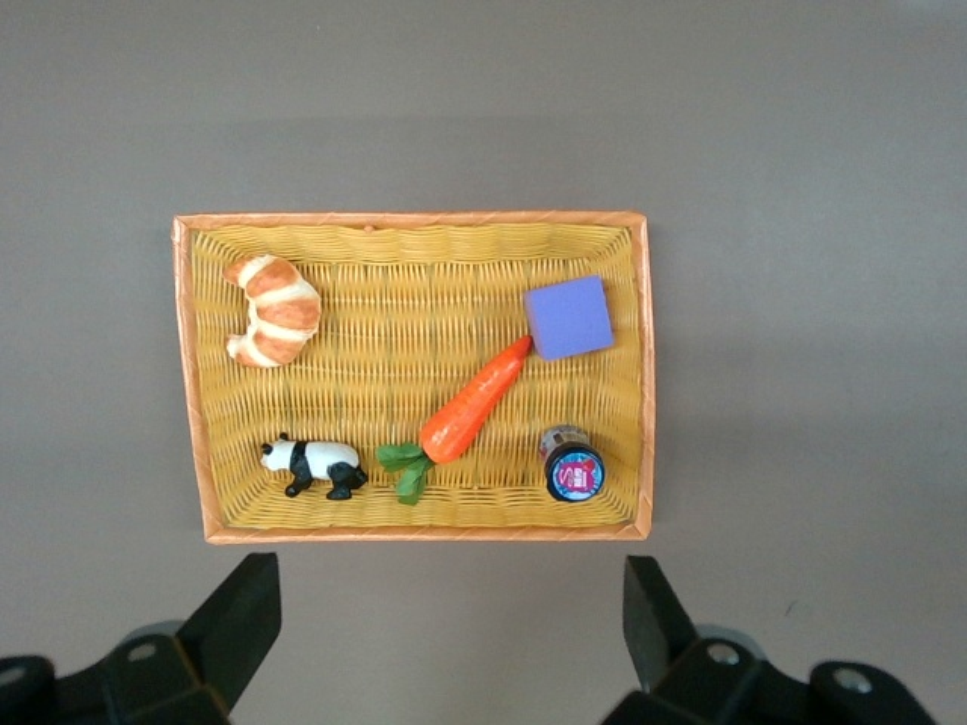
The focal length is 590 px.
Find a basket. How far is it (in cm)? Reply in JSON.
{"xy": [420, 290], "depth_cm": 54.4}
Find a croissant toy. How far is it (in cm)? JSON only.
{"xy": [283, 301], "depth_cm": 49.7}
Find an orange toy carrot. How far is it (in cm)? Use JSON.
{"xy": [447, 434], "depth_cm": 51.9}
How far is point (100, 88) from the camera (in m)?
0.523
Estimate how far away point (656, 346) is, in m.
0.558
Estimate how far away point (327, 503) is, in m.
0.541
